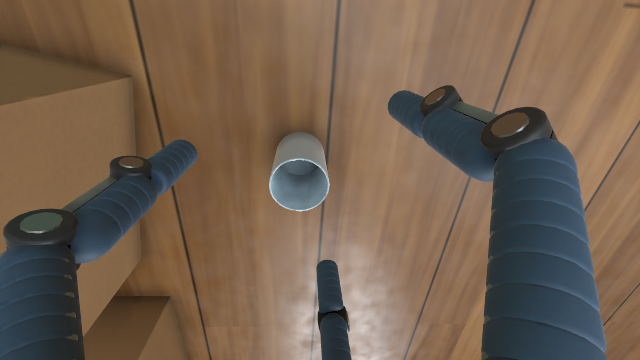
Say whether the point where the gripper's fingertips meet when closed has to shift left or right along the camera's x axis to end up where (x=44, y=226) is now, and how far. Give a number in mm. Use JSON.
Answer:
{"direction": "left", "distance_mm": 67}

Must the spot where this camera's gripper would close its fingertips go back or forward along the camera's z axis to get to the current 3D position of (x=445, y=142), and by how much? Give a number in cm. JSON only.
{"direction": "back", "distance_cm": 7.9}

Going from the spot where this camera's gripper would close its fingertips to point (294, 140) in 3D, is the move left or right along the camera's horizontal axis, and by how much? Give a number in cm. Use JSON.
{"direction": "left", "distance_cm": 2.5}

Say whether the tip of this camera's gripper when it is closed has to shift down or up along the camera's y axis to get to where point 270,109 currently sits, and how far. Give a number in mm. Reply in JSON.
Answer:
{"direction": "up", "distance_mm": 101}

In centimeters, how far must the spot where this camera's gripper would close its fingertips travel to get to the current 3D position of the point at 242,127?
25.1

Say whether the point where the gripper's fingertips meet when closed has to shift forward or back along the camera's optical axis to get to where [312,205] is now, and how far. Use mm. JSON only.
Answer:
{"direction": "forward", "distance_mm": 170}

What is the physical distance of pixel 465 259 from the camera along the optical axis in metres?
0.530

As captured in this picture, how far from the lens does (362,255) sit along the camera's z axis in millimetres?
510

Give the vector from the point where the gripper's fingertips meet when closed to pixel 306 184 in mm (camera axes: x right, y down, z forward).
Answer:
(-10, 4, 224)

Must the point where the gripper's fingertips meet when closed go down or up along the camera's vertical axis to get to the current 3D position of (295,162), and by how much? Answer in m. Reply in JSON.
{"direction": "up", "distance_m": 0.029}

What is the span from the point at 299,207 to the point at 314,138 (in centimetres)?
10.6

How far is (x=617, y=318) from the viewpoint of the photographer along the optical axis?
25.67 inches

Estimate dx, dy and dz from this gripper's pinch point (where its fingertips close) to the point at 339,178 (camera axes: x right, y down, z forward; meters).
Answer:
(0.041, -0.005, 0.263)

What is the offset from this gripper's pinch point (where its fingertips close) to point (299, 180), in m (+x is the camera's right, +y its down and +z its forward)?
(-0.022, -0.001, 0.237)

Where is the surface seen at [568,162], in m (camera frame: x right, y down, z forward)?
(0.054, -0.004, 0.058)

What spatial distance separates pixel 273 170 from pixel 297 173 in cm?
11.2

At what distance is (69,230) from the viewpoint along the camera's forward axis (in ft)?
0.250

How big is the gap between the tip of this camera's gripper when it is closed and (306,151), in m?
0.161

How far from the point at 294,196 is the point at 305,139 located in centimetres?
7.8

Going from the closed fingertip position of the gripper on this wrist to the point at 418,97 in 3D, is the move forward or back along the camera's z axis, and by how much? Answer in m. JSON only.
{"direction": "back", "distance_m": 0.044}
